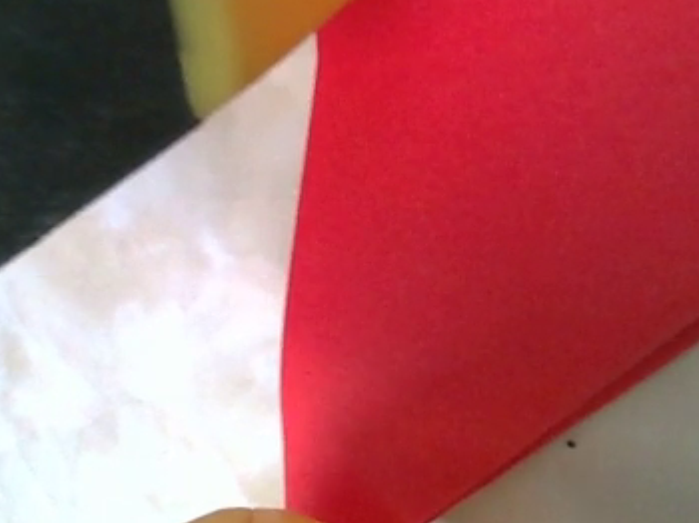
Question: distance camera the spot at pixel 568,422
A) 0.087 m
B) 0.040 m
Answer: A) 0.087 m

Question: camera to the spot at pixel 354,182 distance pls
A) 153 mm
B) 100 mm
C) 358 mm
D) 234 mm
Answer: B) 100 mm

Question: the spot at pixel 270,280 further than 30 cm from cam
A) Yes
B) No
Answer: B) No

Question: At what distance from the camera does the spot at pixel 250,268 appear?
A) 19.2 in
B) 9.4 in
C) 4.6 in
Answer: C) 4.6 in

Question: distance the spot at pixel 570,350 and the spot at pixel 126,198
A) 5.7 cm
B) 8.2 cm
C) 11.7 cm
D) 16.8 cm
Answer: B) 8.2 cm

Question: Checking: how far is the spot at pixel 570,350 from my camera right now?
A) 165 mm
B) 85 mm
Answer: B) 85 mm

